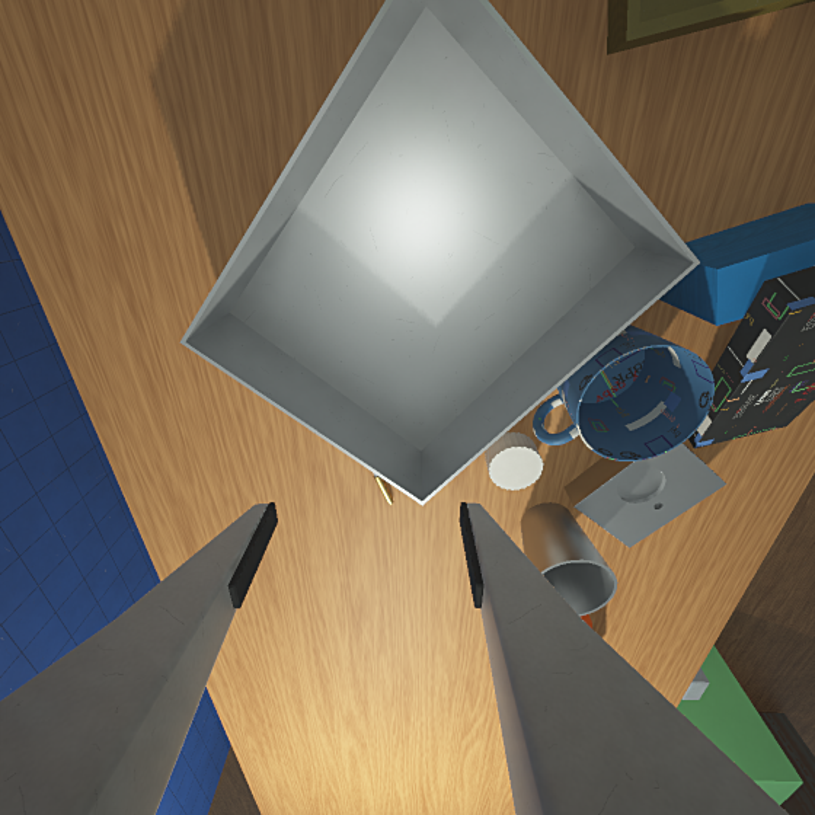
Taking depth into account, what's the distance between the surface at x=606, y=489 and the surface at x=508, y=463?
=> about 0.105 m
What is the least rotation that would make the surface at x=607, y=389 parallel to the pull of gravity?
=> about 89 degrees
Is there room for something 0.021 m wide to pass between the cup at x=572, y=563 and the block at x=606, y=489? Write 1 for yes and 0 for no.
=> 0
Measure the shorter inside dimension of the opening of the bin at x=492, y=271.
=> about 0.229 m
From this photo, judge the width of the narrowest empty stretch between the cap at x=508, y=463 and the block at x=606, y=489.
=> about 0.052 m
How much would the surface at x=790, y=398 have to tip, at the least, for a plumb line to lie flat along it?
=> about 60 degrees
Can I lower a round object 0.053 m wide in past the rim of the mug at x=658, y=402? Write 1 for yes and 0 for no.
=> 1
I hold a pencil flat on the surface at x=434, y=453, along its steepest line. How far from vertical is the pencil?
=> about 0 degrees
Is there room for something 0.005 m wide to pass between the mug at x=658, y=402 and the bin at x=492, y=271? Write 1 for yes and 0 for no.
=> 1
